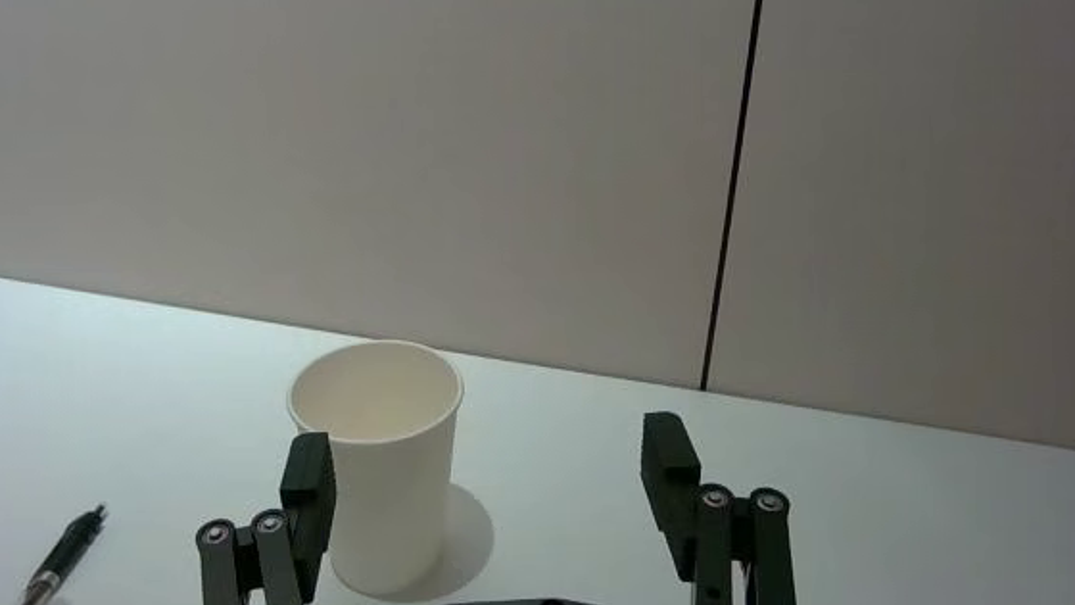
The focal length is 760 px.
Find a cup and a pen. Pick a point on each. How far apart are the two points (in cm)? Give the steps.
Cup: at (375, 463), depth ≈ 34.8 cm
Pen: at (43, 590), depth ≈ 40.0 cm
Gap across the image ≈ 20.3 cm
Depth gap = 40.0 − 34.8 = 5.2 cm
Distance = √(gap across the image² + depth gap²) = √(20.3² + 5.2²) = 21.0 cm
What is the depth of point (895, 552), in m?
0.416
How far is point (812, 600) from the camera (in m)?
0.394
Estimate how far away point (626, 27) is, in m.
0.467
